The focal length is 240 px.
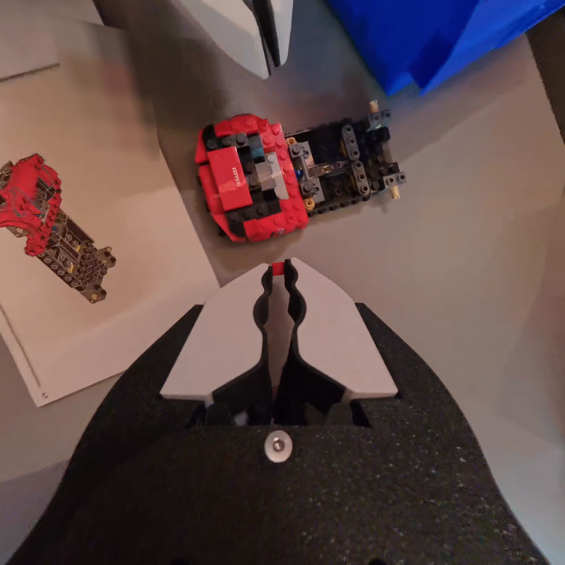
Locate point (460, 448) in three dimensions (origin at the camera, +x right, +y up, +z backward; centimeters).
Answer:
(4.0, -3.7, -5.3)

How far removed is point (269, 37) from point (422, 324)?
19.6 cm

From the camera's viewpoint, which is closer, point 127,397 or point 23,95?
point 127,397

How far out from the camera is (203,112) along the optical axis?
0.507 ft

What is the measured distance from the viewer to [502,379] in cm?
18.7

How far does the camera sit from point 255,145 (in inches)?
5.43

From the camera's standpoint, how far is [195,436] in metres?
0.05

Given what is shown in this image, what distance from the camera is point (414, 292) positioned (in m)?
0.18

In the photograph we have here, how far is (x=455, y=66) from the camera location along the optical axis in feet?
0.43

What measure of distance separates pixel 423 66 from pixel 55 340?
26.5 centimetres

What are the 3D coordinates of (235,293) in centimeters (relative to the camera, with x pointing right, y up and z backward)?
(-2.0, -0.5, -10.1)

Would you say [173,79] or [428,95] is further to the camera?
[428,95]

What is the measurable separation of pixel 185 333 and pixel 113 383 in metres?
0.11

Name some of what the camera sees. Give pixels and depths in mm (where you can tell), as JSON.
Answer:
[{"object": "half-built red-and-black lego car", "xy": [276, 177], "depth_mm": 144}, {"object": "tiny red brick", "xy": [277, 268]}, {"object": "desk", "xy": [428, 305], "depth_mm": 178}]

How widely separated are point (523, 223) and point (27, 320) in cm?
35.3

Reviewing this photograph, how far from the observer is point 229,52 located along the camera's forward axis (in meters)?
0.11

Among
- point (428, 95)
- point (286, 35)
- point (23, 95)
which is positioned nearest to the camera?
point (286, 35)

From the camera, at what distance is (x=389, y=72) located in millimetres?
148
